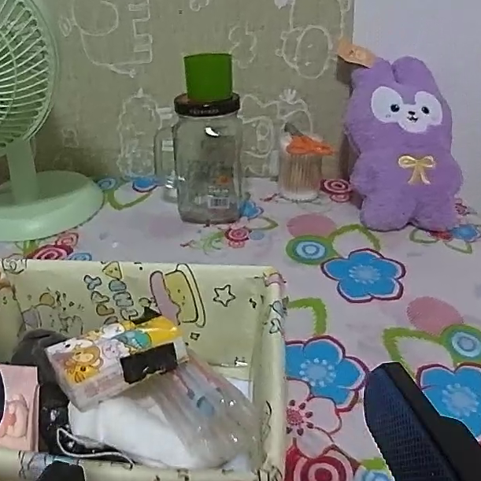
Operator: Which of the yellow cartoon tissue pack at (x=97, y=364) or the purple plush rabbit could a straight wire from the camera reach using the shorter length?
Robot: the yellow cartoon tissue pack
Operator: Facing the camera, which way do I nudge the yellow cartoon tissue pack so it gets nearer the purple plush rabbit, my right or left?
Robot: left
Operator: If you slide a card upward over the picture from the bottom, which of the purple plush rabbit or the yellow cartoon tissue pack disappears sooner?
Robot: the yellow cartoon tissue pack
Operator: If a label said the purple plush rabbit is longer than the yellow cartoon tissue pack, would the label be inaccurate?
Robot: no
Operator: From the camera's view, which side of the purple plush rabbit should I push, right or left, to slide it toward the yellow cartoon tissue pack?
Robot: right
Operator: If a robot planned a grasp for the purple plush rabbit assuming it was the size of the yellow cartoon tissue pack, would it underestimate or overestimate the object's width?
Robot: underestimate
